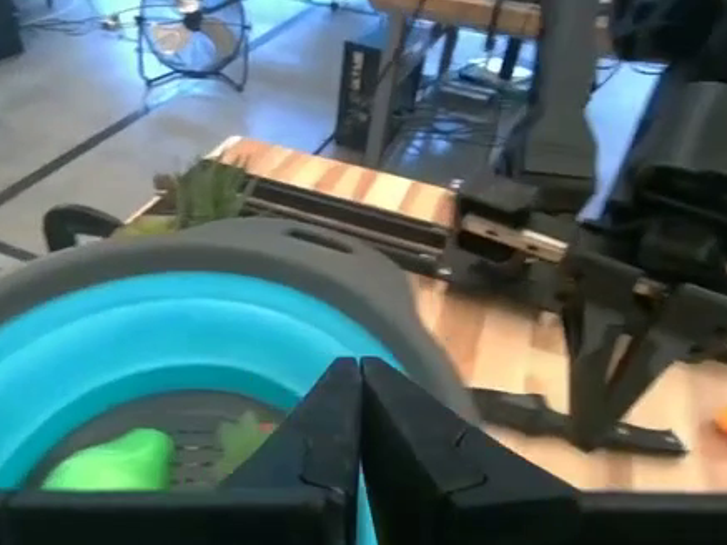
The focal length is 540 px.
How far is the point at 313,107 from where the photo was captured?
2.817 metres

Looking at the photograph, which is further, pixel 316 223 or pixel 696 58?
pixel 316 223

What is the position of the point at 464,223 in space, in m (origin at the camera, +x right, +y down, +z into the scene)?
(0.049, -0.024, 0.271)

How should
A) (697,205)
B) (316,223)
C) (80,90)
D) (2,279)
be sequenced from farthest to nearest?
(80,90) → (316,223) → (697,205) → (2,279)

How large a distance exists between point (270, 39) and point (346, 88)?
1475 millimetres

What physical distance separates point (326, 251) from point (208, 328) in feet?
0.209

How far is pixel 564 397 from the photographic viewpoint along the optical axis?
1.533 ft

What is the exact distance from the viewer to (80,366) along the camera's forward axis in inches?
8.47

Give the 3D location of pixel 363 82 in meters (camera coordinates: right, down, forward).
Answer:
(-0.005, -0.797, 2.281)

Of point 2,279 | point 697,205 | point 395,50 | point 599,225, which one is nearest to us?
point 2,279

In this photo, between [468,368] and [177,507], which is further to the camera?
[468,368]

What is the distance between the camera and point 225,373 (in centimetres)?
24.0

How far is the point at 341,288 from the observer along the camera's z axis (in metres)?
0.217

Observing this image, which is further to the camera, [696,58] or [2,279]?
[696,58]

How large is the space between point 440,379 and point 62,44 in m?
3.777

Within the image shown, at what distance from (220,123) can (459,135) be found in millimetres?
1136

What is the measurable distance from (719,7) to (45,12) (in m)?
4.202

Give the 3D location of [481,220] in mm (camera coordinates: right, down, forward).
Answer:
(56, -25, 266)

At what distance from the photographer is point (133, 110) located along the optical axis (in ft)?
8.508

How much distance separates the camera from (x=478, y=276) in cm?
55.0

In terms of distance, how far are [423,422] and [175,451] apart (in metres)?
0.184

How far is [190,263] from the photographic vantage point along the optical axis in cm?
22.6

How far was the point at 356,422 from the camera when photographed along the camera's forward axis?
76 mm
